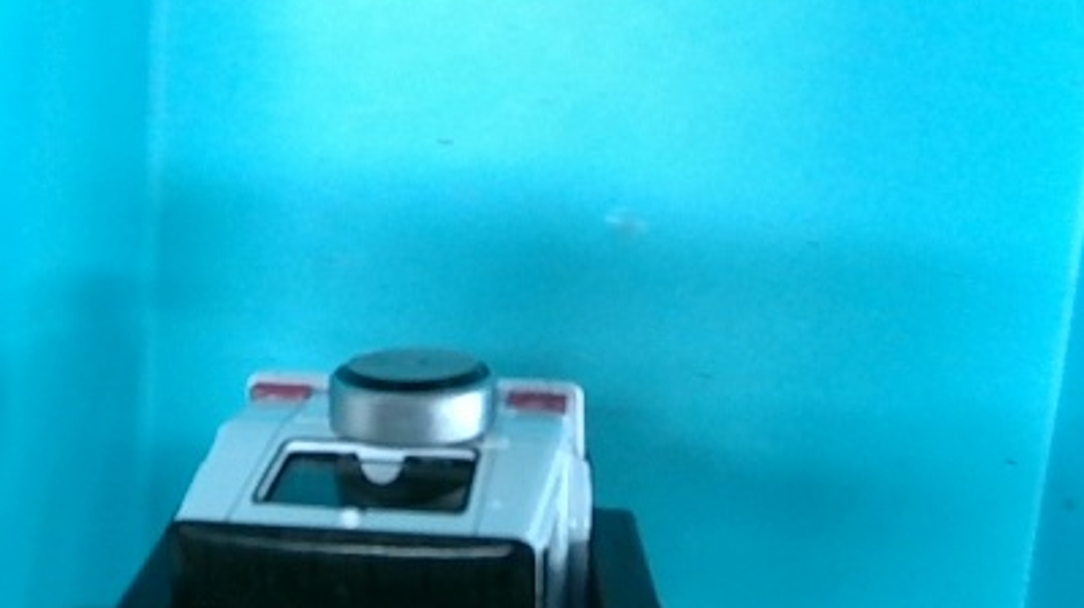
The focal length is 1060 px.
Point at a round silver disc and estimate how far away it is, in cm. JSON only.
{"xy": [395, 397], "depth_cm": 13.1}
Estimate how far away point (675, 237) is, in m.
0.239
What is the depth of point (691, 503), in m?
0.247
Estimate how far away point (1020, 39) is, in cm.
23.5
